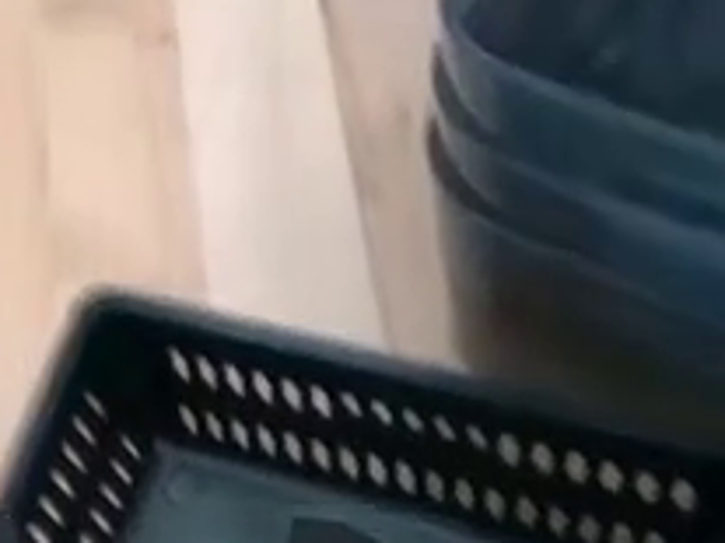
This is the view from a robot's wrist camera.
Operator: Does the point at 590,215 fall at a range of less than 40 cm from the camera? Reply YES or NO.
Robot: YES
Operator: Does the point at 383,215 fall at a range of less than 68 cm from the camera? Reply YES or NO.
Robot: YES
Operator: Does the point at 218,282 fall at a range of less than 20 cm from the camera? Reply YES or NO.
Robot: NO
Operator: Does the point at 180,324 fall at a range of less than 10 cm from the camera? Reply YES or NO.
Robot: NO
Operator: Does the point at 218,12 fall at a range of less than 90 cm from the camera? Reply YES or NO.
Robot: YES
